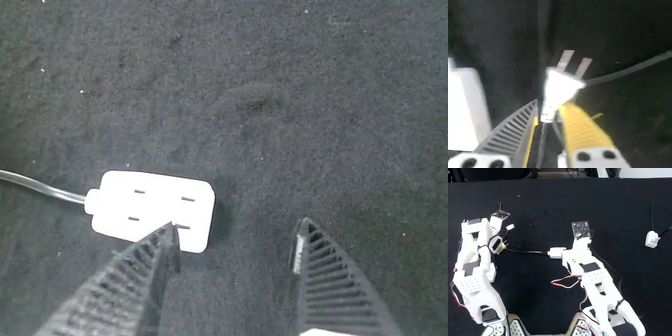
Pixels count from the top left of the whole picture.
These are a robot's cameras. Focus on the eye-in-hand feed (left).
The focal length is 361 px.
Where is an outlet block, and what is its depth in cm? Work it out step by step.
Pixel: (150, 209)
Opposite edges: (86, 196), (211, 219)
Span in pixels = √((211 − 86)² + (219 − 196)²) = 127 px
Actual span ≈ 5.8 cm
Distance from the camera = focal length × actual span ÷ span in pixels = 361 × 5.8 ÷ 127 = 16.5 cm
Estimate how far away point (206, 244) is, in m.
0.165
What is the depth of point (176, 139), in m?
0.176
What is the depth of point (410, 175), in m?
0.160
